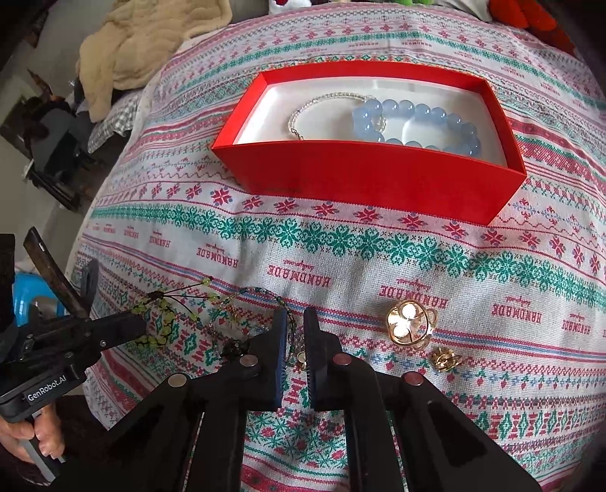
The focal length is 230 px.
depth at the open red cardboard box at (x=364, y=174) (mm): 117
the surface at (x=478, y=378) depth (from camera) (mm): 85
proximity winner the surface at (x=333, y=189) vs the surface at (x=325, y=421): surface at (x=325, y=421)
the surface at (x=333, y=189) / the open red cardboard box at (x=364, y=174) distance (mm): 27
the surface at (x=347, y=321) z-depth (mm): 125
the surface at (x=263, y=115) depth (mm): 153
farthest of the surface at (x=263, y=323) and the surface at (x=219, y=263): surface at (x=219, y=263)
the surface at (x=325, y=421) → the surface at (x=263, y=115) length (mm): 206
